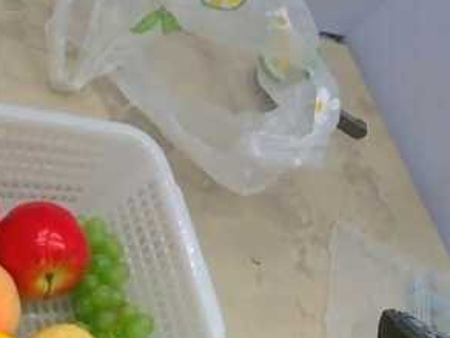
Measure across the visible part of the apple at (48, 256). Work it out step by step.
Physical size ≈ 7.8 cm
Edges: (12, 209), (72, 287)
Size in pixels = √((72 − 12)² + (287 − 209)²) = 98 px
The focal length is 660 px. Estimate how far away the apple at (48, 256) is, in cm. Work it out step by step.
Depth = focal length × physical size / size in pixels = 660 × 7.8 / 98 = 52.5 cm
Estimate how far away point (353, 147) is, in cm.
104.6
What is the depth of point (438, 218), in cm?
109.7
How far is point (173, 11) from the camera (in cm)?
73.1
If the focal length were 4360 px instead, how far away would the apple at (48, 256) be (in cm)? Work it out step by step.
Depth = focal length × physical size / size in pixels = 4360 × 7.8 / 98 = 347.0 cm
